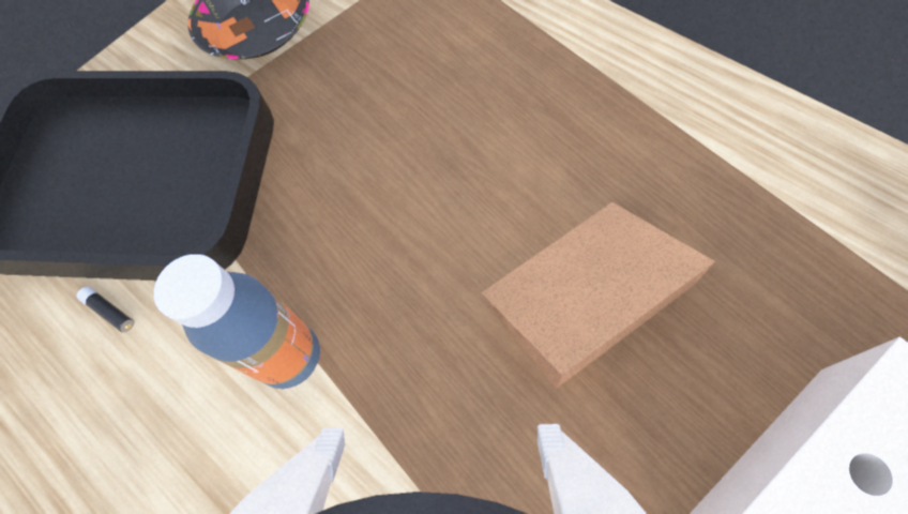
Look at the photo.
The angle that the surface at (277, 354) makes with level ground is 90 degrees.
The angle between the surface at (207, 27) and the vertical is 46 degrees.
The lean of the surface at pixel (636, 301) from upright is 63 degrees.
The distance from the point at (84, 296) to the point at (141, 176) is 96 mm.
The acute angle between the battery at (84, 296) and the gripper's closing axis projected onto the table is 34 degrees.
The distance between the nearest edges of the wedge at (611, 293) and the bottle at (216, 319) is 109 mm.
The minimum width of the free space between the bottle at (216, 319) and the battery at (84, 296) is 87 mm.
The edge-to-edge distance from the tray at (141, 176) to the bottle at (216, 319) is 57 mm.
